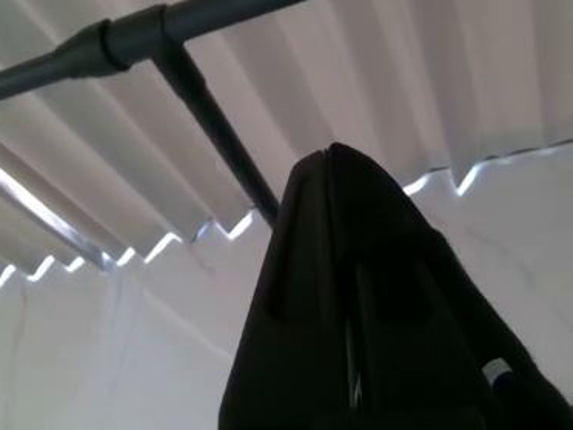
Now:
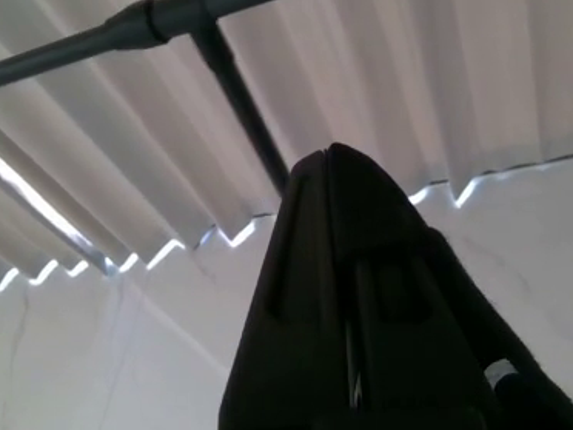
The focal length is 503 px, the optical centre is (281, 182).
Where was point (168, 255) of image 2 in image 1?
[165, 248]
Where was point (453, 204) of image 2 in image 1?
[454, 191]
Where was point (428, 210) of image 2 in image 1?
[428, 197]
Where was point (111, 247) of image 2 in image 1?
[107, 243]
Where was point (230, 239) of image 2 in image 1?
[227, 232]
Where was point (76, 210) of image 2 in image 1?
[70, 206]
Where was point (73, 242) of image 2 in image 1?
[68, 240]
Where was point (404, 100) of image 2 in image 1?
[402, 88]
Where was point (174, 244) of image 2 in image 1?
[171, 237]
